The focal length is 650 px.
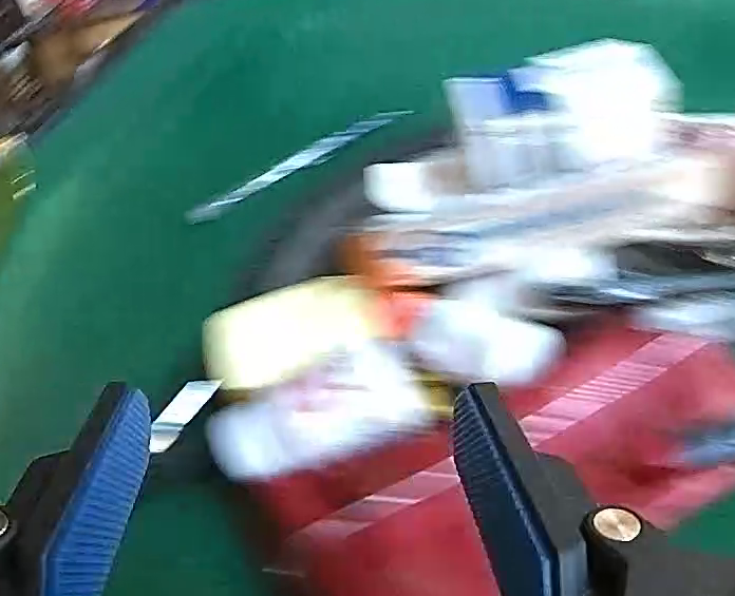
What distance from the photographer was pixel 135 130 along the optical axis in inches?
17.91

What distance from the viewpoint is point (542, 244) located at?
0.222 meters

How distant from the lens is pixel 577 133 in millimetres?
225

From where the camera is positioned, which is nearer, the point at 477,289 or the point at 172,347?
the point at 477,289

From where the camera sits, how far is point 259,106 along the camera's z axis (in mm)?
431

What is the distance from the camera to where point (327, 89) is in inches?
16.64

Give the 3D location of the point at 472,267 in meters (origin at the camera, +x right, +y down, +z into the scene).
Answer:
(0.038, -0.011, 0.232)

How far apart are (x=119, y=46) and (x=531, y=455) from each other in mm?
625

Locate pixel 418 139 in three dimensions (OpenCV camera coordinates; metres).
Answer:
(0.029, -0.087, 0.354)

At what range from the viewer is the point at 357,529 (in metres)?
0.179

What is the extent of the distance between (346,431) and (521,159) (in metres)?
0.116

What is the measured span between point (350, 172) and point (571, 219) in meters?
0.161

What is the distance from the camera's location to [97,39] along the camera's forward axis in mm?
2215

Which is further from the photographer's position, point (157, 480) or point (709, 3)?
point (709, 3)

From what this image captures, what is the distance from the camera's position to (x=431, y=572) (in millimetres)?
167

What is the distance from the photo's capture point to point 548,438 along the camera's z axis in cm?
18.4

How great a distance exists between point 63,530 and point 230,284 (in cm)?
24.1

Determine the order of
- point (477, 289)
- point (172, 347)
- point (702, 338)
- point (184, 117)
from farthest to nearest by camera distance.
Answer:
point (184, 117) > point (172, 347) > point (477, 289) > point (702, 338)

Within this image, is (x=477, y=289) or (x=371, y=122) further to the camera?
(x=371, y=122)

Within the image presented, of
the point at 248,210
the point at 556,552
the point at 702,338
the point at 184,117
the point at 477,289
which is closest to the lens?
the point at 556,552

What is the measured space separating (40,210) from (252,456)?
0.301 metres

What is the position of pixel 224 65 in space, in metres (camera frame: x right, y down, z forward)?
(-0.114, -0.187, 0.495)

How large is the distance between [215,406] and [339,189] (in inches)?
5.55
